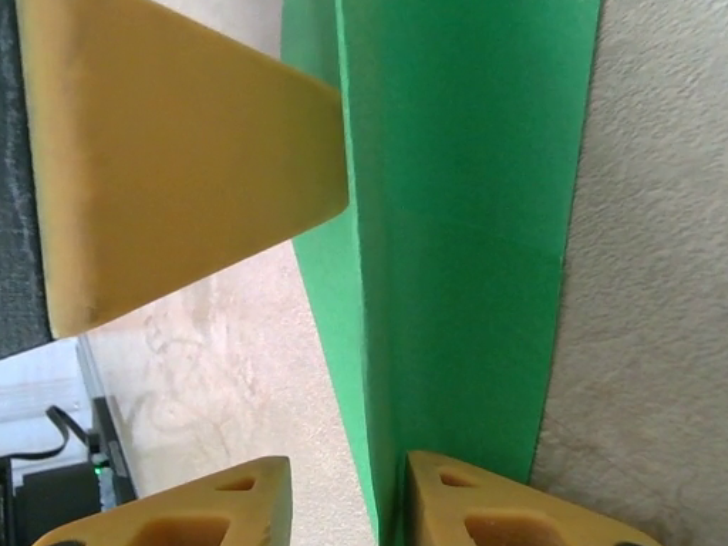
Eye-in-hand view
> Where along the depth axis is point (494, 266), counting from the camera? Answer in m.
approximately 0.085 m
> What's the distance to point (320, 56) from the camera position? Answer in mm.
approximately 128 mm
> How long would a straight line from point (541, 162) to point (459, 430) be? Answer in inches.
approximately 1.8 in
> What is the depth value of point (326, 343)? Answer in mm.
approximately 136 mm
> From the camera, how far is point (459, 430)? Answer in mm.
approximately 93 mm
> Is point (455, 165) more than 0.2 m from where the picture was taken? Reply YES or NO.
NO
